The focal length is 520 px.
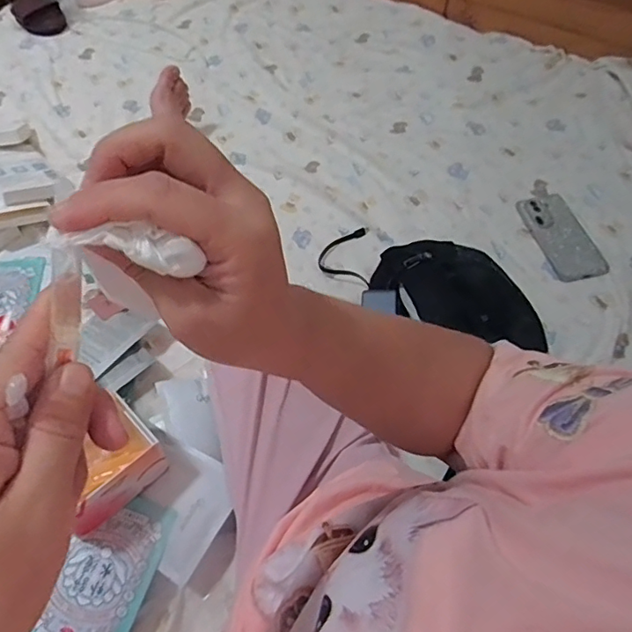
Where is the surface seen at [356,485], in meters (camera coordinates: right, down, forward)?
(0.037, 0.157, 0.481)

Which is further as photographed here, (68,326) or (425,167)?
(425,167)

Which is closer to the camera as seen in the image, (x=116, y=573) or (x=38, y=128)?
(x=116, y=573)

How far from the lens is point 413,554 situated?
0.272 metres

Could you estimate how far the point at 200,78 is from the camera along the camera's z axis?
110.9cm

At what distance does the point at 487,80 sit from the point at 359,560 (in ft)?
3.414

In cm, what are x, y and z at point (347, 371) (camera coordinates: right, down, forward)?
(1.8, 3.2, 29.5)

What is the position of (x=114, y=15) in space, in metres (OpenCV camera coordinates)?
(-0.466, -0.697, 1.223)

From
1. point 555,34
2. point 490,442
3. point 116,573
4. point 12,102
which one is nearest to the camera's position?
point 490,442

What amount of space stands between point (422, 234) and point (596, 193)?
33.0 cm

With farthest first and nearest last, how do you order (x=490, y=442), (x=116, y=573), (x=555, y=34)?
(x=555, y=34) → (x=116, y=573) → (x=490, y=442)

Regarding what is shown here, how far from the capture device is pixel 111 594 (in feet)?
1.747

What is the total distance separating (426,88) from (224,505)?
3.043 feet

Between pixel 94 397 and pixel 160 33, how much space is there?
1.234 m

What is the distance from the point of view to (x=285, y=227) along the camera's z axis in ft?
2.810

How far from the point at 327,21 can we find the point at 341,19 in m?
0.031

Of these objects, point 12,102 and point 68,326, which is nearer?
point 68,326

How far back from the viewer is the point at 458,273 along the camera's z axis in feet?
2.352

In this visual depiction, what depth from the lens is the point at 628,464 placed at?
221 millimetres

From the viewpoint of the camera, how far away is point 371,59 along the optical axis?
1.121m

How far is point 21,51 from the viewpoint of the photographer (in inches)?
44.69

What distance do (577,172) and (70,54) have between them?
1.066 m

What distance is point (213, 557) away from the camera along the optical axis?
589 mm
